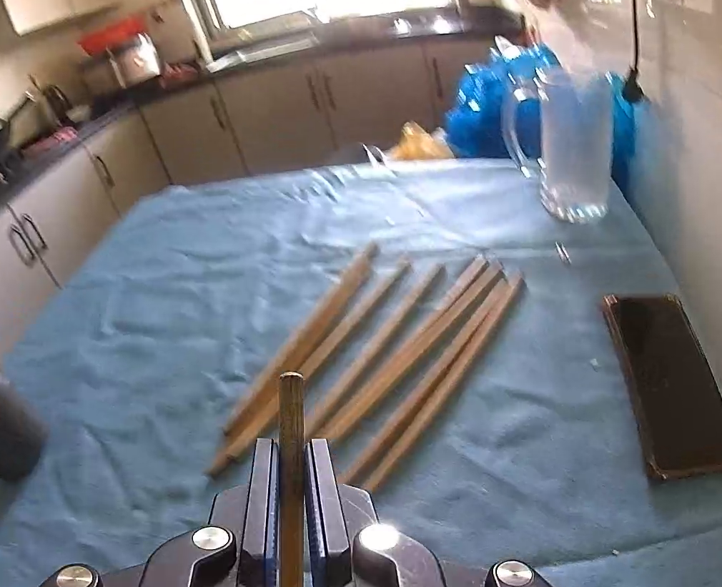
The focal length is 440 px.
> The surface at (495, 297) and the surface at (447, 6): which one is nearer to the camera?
surface at (495, 297)
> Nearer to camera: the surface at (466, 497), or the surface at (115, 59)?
surface at (466, 497)
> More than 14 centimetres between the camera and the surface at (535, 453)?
Yes.
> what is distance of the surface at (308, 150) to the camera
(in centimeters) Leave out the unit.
155.0
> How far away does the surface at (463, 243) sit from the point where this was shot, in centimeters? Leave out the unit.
42.4
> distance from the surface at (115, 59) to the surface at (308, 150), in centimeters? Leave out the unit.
83.5
